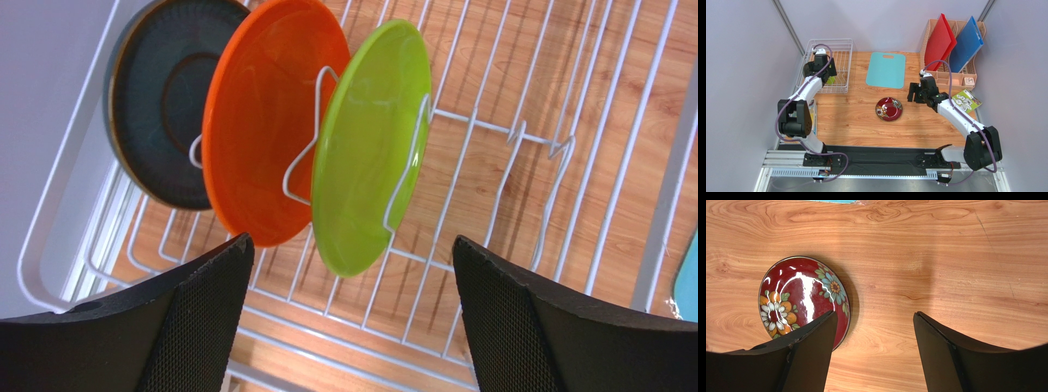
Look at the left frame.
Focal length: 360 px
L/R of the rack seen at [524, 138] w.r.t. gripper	right
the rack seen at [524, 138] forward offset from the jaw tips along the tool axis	14.1 centimeters
